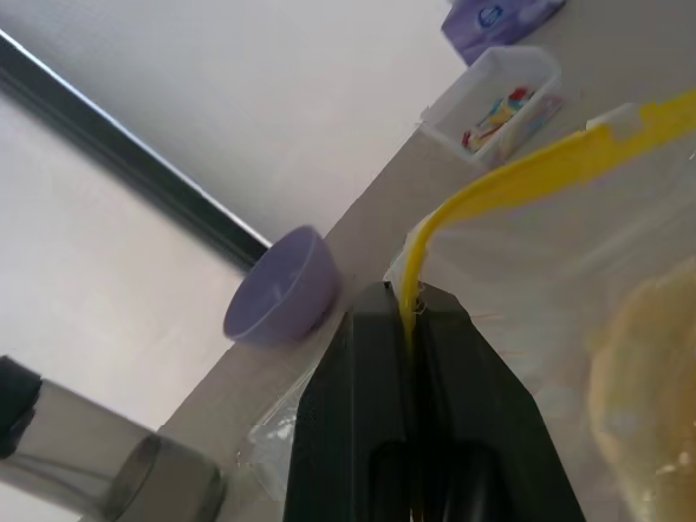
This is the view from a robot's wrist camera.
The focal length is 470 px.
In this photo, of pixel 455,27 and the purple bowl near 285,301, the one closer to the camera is the purple bowl near 285,301.
